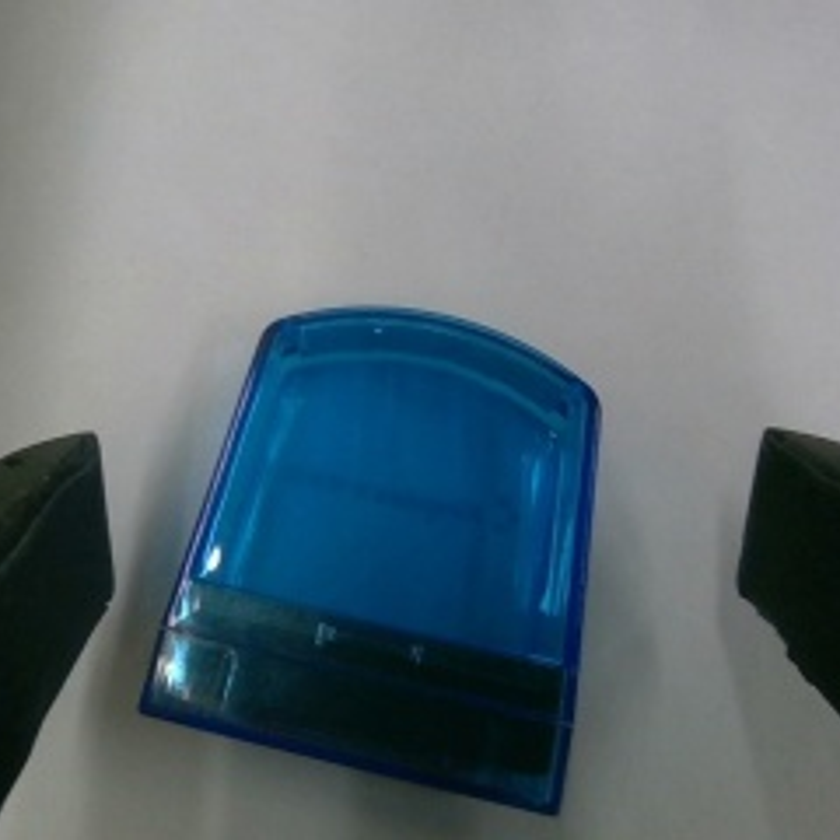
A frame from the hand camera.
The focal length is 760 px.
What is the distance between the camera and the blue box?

9.9 cm.

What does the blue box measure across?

5.0 cm.

